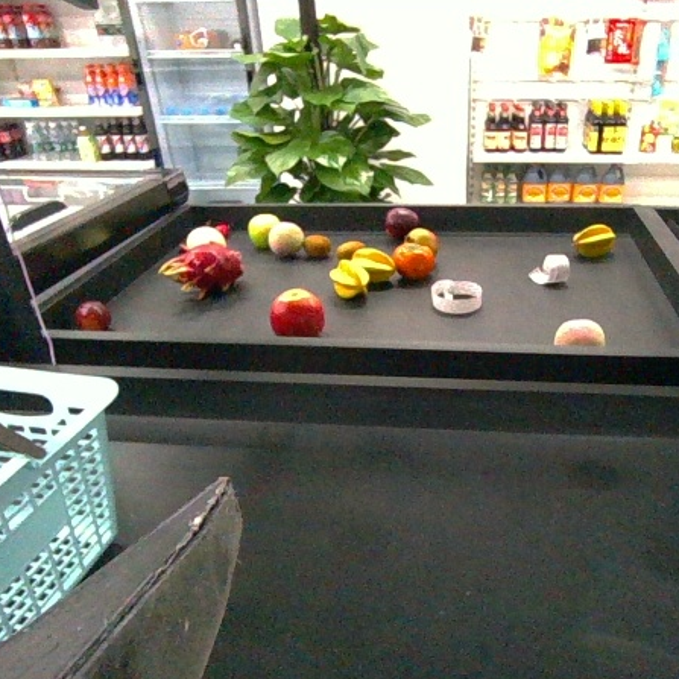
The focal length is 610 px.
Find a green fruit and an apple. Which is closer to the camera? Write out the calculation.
Green fruit: at (258, 228), depth ~ 147.5 cm
Apple: at (295, 310), depth ~ 105.6 cm
Depths: 105.6 < 147.5
Answer: apple
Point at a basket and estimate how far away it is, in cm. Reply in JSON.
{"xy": [25, 524], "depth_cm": 50.7}
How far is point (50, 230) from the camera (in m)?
1.201
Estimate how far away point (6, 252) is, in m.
0.842
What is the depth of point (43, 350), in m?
0.928
